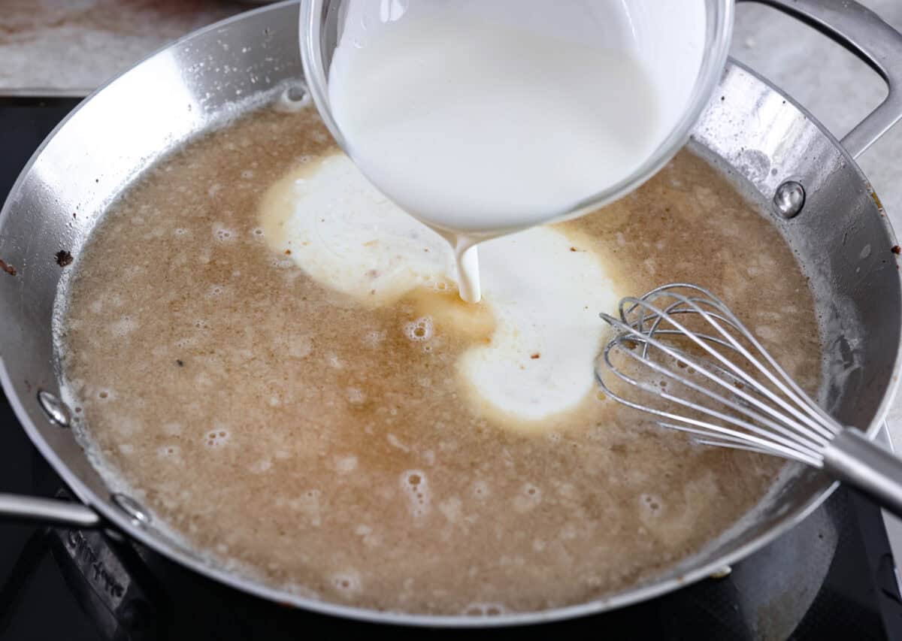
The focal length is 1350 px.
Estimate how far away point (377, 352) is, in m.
0.517
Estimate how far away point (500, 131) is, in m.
0.474
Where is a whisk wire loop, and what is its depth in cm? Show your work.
Pixel: (712, 375)
Opposite edges: (601, 314), (824, 447)
Size in pixels = √((824 − 601)² + (447 − 314)²) = 260 px
True size ≈ 9.5 cm
Distance = focal length × true size ÷ size in pixels = 1350 × 9.5 ÷ 260 = 49.3 cm
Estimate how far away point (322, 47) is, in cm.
49.6
